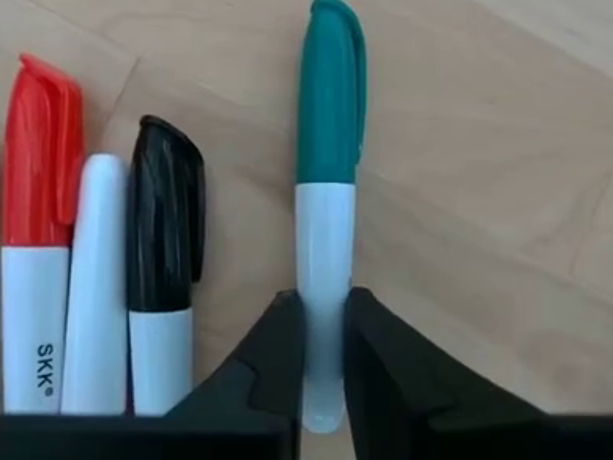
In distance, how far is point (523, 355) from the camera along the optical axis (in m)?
0.119

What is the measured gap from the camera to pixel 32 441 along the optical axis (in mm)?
34

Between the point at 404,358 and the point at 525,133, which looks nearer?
the point at 404,358

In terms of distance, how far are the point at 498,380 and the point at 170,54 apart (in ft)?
0.333

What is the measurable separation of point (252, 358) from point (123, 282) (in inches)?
1.53

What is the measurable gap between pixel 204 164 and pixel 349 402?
56mm

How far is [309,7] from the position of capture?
0.111 meters

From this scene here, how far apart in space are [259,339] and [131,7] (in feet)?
0.247

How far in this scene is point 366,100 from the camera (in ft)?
0.372

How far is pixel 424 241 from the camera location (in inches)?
4.54

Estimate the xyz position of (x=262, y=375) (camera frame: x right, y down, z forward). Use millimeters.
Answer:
(-6, 19, 68)

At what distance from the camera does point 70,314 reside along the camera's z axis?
0.316 feet

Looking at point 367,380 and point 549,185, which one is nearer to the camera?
point 367,380

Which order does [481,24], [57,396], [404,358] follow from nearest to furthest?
[404,358] → [57,396] → [481,24]

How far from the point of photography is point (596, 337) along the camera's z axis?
0.122 m

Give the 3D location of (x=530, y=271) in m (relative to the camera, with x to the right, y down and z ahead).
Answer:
(0.050, 0.009, 0.120)

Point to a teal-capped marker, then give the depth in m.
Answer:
[328, 158], 0.100 m

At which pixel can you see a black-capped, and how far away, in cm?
[163, 237], 9.7 cm

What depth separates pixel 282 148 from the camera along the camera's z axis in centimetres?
11.0
